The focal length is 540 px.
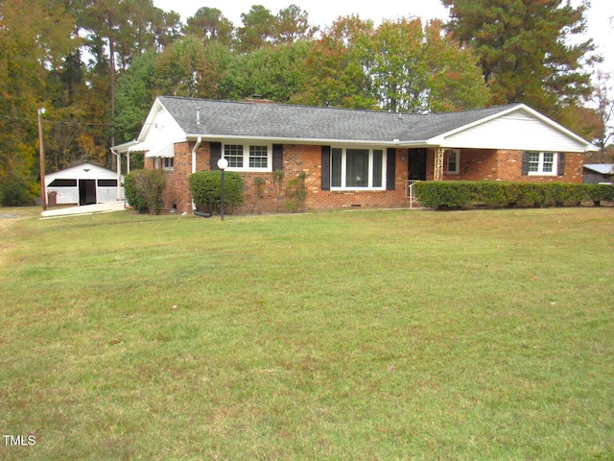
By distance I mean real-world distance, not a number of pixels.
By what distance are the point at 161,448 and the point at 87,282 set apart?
4.71m

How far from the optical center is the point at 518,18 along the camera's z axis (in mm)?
36000

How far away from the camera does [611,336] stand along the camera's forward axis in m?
4.79

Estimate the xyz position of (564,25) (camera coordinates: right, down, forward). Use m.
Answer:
(17.29, -13.75, 36.19)

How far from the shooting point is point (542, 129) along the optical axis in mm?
21047

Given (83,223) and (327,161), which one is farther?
(327,161)

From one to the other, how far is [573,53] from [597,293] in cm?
3608

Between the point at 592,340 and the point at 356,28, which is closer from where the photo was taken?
the point at 592,340

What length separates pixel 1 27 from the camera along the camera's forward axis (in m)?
29.3

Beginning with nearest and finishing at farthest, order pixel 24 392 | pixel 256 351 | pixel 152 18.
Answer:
pixel 24 392
pixel 256 351
pixel 152 18

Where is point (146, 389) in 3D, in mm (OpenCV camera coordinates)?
(-1147, 1133, 3848)

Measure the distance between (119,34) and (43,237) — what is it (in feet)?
112

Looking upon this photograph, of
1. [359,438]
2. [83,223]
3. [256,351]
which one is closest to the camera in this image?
[359,438]

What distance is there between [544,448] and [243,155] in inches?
631

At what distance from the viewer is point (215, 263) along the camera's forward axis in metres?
8.34

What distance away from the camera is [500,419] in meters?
3.37

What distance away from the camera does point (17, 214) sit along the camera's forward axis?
2350cm

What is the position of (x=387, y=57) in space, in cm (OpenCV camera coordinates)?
(480, -1037, 3228)

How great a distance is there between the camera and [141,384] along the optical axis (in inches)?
155

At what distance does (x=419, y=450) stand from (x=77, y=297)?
4830 mm

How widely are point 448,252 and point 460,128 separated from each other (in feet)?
37.0

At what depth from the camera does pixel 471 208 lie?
57.9 ft

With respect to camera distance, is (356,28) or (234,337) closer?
(234,337)
